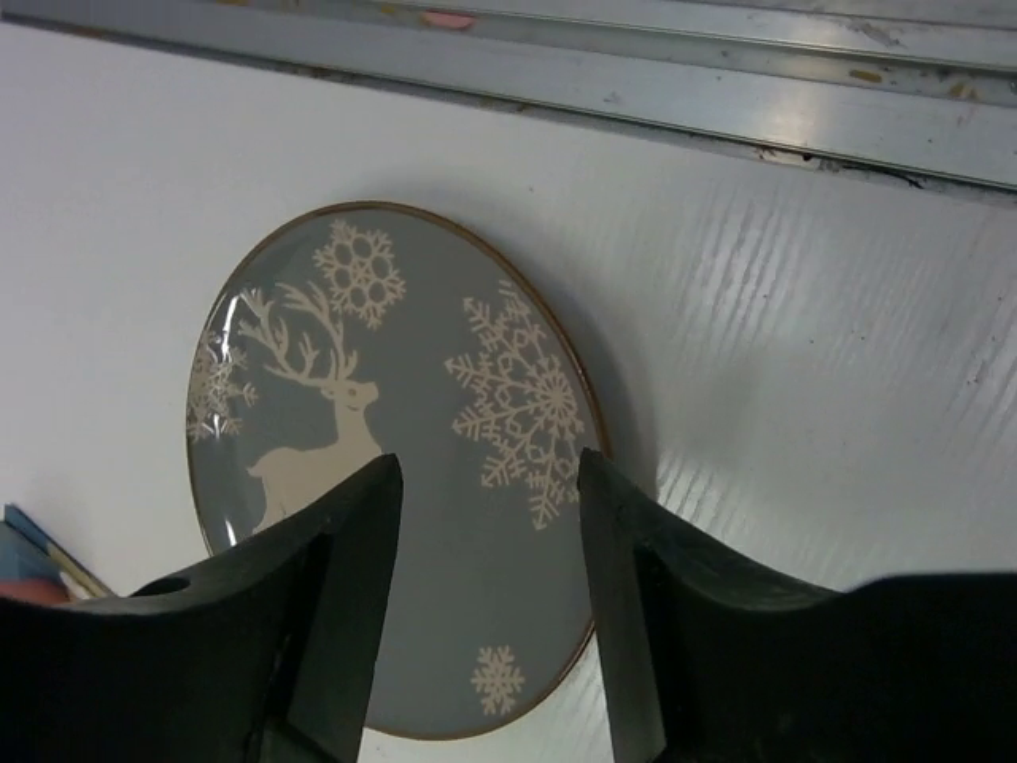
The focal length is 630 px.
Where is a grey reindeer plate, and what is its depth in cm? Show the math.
Pixel: (372, 333)
Endpoints: (237, 270), (580, 650)
Size in the image = sqrt((580 - 237)**2 + (650 - 270)**2) = 512 px
True size ~ 20.7 cm
Depth = focal length * true size / size in the image = 630 * 20.7 / 512 = 25.5 cm
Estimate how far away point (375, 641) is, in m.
0.121
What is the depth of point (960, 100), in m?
0.169
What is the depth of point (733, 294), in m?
0.194
